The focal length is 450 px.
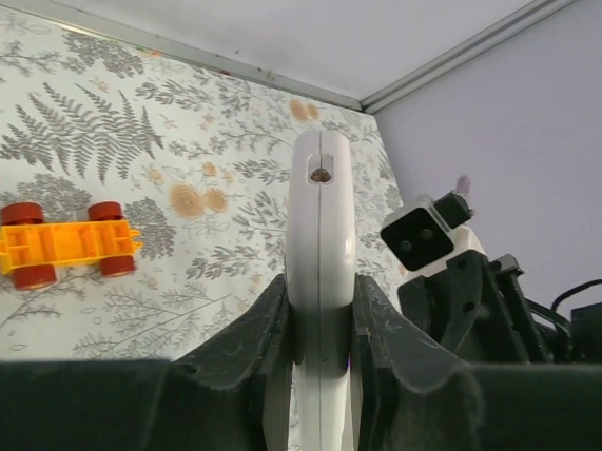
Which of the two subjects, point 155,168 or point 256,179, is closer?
point 155,168

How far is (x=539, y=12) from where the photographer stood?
714 millimetres

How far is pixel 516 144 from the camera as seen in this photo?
76.5 centimetres

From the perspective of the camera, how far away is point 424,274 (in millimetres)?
319

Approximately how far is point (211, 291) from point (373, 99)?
59.4 cm

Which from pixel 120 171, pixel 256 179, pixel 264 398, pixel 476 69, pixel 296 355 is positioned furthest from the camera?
pixel 476 69

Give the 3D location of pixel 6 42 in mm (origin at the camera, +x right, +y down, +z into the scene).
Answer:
(-254, -158, 410)

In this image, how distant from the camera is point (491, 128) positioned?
790 millimetres

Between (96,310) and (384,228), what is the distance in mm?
249

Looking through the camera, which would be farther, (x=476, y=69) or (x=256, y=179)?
(x=476, y=69)

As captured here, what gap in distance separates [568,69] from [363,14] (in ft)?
1.185

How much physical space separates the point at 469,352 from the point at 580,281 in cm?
59.4

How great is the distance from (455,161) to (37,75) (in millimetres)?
670

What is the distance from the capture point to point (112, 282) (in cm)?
40.7

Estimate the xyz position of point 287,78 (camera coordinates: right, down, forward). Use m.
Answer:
(-0.021, -0.237, 0.736)

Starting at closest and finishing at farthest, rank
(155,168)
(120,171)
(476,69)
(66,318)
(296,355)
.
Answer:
(296,355)
(66,318)
(120,171)
(155,168)
(476,69)

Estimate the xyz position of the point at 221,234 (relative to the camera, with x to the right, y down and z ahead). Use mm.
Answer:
(-87, 10, 516)

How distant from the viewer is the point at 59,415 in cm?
3.3

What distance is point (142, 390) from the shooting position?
3.9 centimetres

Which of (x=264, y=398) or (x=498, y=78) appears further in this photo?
(x=498, y=78)

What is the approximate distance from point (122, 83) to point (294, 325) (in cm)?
44.4

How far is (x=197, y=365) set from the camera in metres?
0.078

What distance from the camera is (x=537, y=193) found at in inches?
29.43
